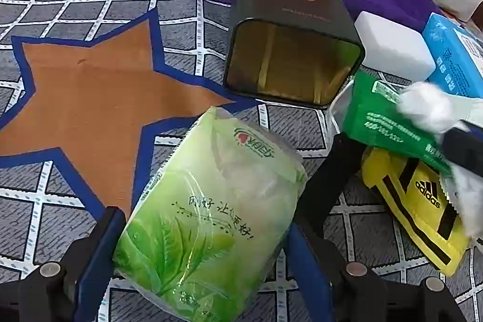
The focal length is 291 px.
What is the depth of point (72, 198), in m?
0.141
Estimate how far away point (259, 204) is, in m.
0.102
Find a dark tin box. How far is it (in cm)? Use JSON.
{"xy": [292, 32], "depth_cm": 14.4}
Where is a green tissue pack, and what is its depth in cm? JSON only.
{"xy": [212, 211], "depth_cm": 10.0}
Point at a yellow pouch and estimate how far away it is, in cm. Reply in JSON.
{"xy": [420, 202], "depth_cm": 14.2}
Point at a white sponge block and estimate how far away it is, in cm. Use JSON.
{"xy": [394, 44], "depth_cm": 20.8}
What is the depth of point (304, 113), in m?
0.188
